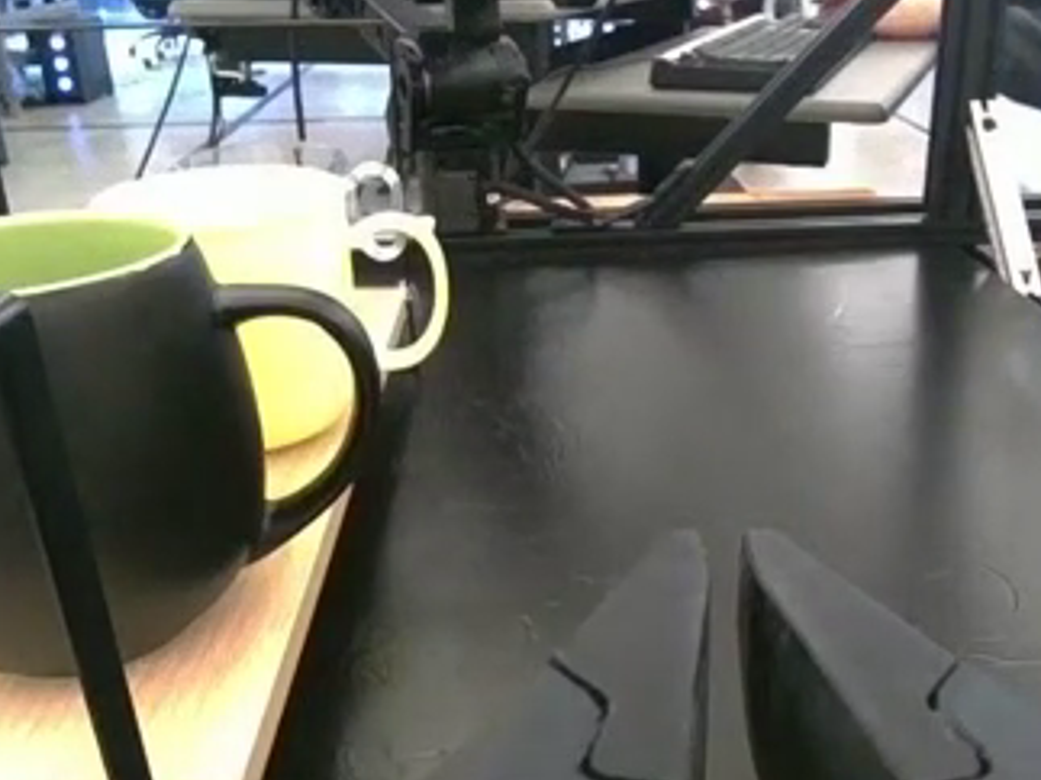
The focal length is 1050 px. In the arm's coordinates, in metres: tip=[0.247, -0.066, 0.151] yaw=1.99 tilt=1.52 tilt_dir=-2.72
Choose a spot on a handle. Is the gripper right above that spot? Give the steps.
Handle: pixel (249, 301)
Where the gripper would land: below the picture
Offset right in the picture ≈ -0.112 m
Offset up in the picture ≈ 0.178 m
Picture right, in the arm's axes = (cos(yaw), sin(yaw)) = (cos(1.99), sin(1.99)) = (-0.407, 0.913)
Picture up, in the arm's axes = (-sin(yaw), cos(yaw)) = (-0.913, -0.407)
Move = offset right · picture right + offset up · picture up = -0.112 · (-0.407, 0.913) + 0.178 · (-0.913, -0.407) = (-0.117, -0.175) m
New position = tip + move = (0.247, -0.066) + (-0.117, -0.175) = (0.130, -0.241) m
Length of the move = √((-0.117)² + (-0.175)²) = 0.211 m
Lined up (within 0.02 m)? 0.211 ≥ 0.02, so no
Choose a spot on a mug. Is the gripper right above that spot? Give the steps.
Mug: pixel (265, 214)
Where the gripper would land: below the picture
Offset right in the picture ≈ -0.136 m
Offset up in the picture ≈ 0.269 m
Picture right, in the arm's axes = (cos(yaw), sin(yaw)) = (cos(1.99), sin(1.99)) = (-0.407, 0.913)
Picture up, in the arm's axes = (-sin(yaw), cos(yaw)) = (-0.913, -0.407)
Move = offset right · picture right + offset up · picture up = -0.136 · (-0.407, 0.913) + 0.269 · (-0.913, -0.407) = (-0.190, -0.234) m
New position = tip + move = (0.247, -0.066) + (-0.190, -0.234) = (0.057, -0.300) m
Length of the move = √((-0.190)² + (-0.234)²) = 0.301 m
Lined up (within 0.02 m)? 0.301 ≥ 0.02, so no
